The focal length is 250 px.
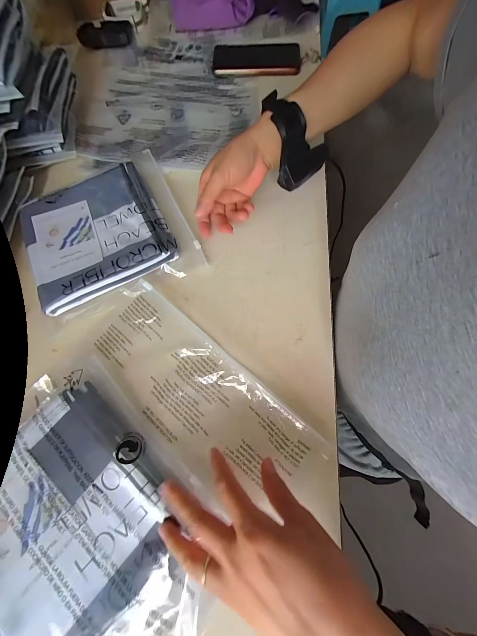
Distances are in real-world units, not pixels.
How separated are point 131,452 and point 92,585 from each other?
0.105 meters

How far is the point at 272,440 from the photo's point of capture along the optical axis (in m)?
0.245

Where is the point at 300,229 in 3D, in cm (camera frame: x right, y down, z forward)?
(8.7, -12.5, 34.5)

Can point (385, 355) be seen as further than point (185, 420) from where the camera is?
No

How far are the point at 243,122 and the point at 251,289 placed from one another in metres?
0.314

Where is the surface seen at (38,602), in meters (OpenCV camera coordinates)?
(-0.173, 0.247, 0.213)

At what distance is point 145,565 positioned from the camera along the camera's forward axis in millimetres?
220

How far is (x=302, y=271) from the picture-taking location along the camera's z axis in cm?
33.0

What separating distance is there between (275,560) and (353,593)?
0.159 ft

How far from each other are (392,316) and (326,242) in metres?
0.178

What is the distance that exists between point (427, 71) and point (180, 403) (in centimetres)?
44.4

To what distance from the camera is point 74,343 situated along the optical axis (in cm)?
31.0

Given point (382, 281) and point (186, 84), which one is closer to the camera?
point (382, 281)

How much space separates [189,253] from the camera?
34.9cm

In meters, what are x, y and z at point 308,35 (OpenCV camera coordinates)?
(0.143, -0.574, 0.499)

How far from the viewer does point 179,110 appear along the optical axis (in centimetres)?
43.7

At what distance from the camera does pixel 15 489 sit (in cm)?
23.7

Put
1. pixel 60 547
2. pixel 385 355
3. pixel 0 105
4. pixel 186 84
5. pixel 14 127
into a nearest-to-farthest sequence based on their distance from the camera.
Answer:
pixel 385 355
pixel 60 547
pixel 0 105
pixel 14 127
pixel 186 84

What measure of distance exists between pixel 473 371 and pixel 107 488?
1.007ft

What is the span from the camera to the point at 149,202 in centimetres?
35.5

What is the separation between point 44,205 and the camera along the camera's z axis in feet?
1.187

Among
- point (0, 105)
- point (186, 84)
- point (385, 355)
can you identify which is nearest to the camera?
point (385, 355)

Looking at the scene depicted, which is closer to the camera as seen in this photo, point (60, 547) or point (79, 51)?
point (60, 547)
